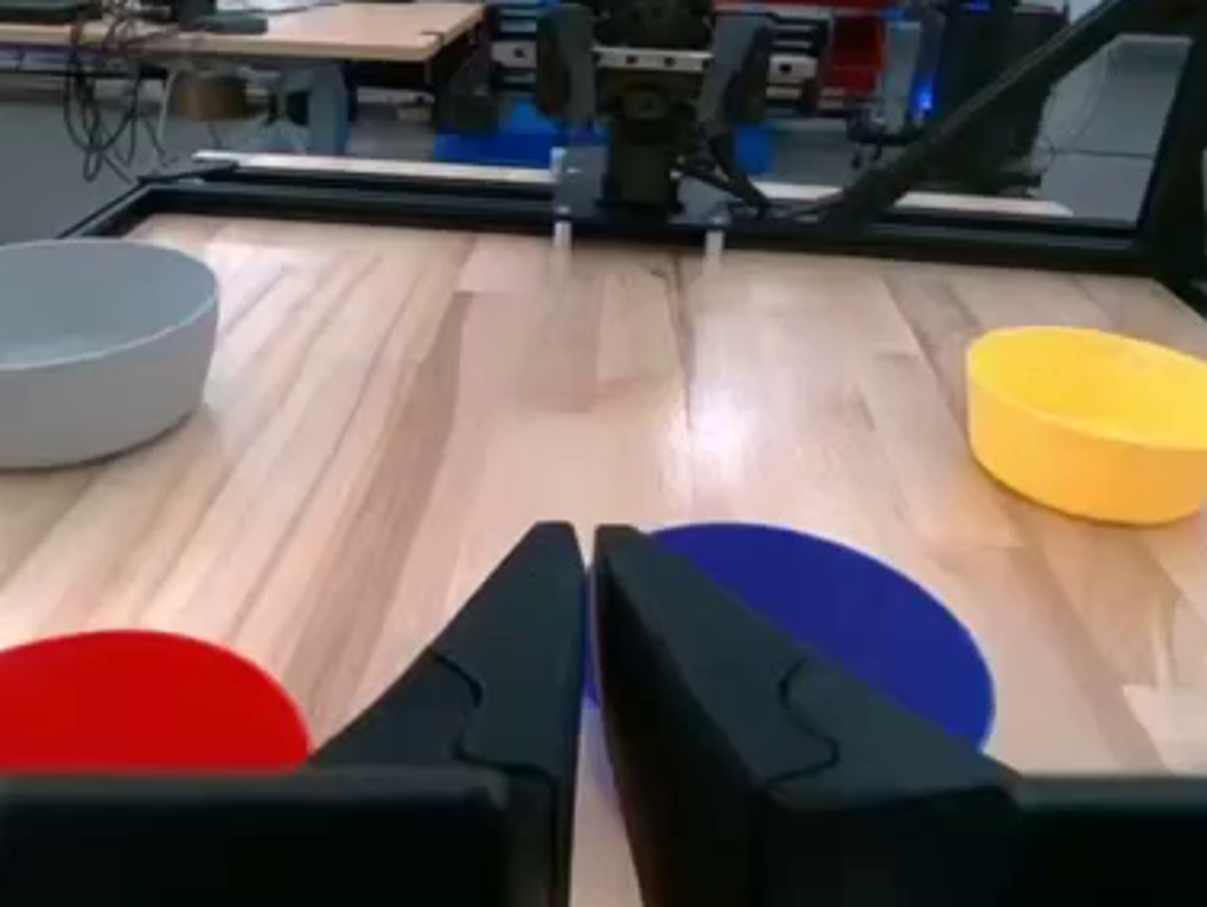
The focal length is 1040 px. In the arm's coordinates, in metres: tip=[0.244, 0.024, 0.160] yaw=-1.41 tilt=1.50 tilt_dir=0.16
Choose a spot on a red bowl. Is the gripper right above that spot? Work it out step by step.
Red bowl: pixel (71, 704)
Spot straight below the gripper: below the picture
Offset right in the picture ~ -0.122 m
Offset up in the picture ~ 0.134 m
Picture right, in the arm's axes = (cos(yaw), sin(yaw)) = (cos(-1.41), sin(-1.41)) = (0.160, -0.987)
Picture up, in the arm's axes = (-sin(yaw), cos(yaw)) = (0.987, 0.160)
Move = offset right * picture right + offset up * picture up = -0.122 * (0.160, -0.987) + 0.134 * (0.987, 0.160) = (0.113, 0.142) m
New position = tip + move = (0.244, 0.024) + (0.113, 0.142) = (0.357, 0.166) m
Length of the move = sqrt(0.113**2 + 0.142**2) = 0.181 m
Lined up (within 0.02 m)? 0.181 >= 0.02, so no
